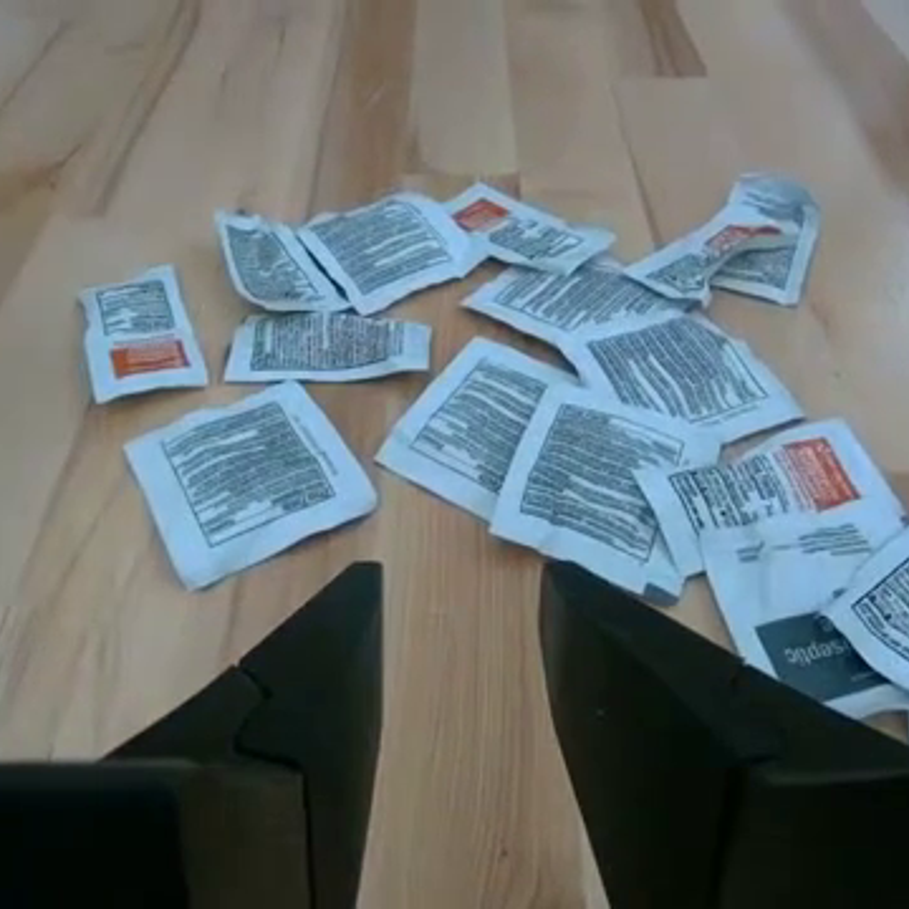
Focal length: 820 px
Teleop here, how wide is the white packet near 248,475 so I can set the jaws? [cm] 5.3 centimetres.
